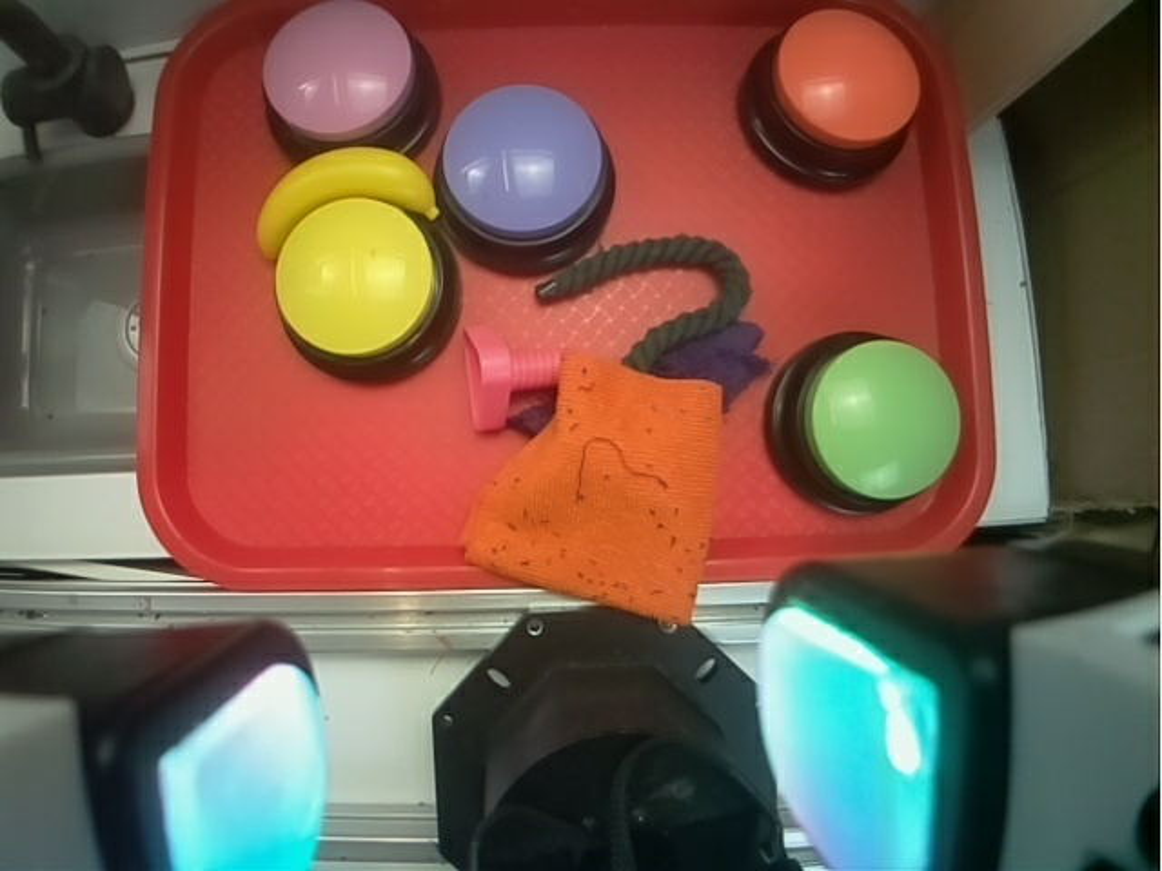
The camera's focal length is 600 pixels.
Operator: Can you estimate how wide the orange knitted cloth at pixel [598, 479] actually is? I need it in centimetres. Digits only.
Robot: 8.7
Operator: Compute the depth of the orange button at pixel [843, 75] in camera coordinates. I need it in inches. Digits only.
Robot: 9.9
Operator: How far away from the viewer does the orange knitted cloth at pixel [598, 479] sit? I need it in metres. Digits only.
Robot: 0.241
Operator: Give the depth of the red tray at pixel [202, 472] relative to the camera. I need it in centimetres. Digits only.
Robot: 27.3
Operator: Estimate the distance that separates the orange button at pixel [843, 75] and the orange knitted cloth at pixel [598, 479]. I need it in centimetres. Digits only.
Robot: 20.9
